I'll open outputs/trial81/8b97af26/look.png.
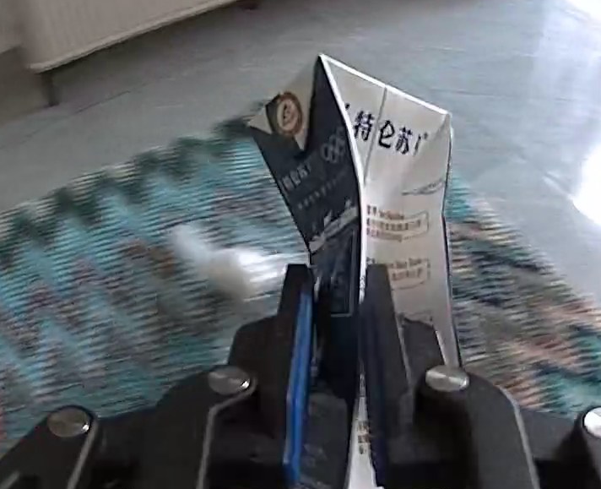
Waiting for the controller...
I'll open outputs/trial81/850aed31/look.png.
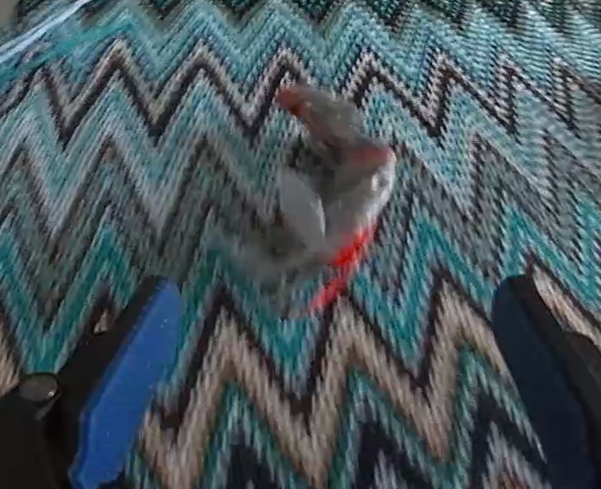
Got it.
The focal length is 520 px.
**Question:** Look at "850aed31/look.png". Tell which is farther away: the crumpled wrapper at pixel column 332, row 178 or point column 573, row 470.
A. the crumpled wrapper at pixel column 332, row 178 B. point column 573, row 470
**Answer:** A

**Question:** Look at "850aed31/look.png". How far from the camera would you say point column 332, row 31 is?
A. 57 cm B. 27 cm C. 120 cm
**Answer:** B

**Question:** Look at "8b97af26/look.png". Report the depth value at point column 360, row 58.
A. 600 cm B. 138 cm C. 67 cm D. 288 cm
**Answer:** B

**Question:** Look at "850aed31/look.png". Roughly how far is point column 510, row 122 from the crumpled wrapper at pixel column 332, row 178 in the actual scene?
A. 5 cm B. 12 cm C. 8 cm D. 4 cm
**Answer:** B

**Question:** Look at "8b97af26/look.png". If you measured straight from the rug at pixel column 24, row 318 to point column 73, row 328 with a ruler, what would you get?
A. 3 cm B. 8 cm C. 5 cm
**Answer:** C

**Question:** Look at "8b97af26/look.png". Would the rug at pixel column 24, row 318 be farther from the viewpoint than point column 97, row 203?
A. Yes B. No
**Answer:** B

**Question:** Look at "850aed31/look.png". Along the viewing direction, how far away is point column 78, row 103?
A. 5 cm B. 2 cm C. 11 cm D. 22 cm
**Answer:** D

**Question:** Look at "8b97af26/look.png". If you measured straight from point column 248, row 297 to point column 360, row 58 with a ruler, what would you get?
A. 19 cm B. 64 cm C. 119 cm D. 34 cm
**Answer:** C

